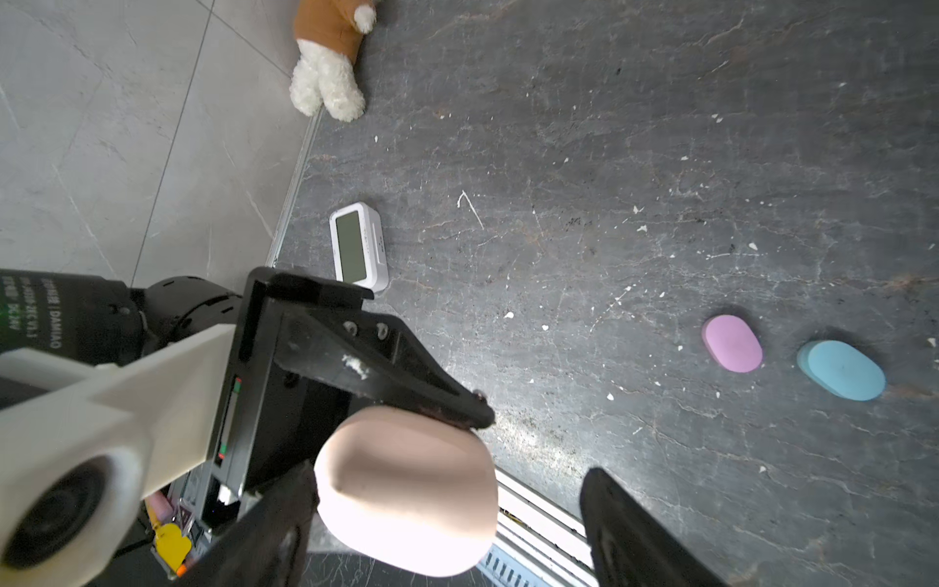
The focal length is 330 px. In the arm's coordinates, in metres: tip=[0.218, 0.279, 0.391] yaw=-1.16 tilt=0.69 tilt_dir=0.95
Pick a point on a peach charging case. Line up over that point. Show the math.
Peach charging case: pixel (406, 488)
Going straight down, the gripper lands at: (452, 475)
Gap right in the picture ≈ -0.014 m
Gap up in the picture ≈ -0.004 m
Picture right, in the arm's axes = (cos(yaw), sin(yaw)) = (cos(-1.16), sin(-1.16)) = (0.399, -0.917)
Picture up, in the arm's axes = (-sin(yaw), cos(yaw)) = (0.917, 0.399)
Move = gap right × picture right + gap up × picture up = -0.014 × (0.399, -0.917) + (-0.004) × (0.917, 0.399) = (-0.009, 0.011) m
Target = tip + move = (0.218, 0.279) + (-0.009, 0.011) = (0.209, 0.290) m
Length of the move = √((-0.009)² + 0.011²) = 0.014 m
Lined up already (within 0.02 m)? 0.014 < 0.02, so yes
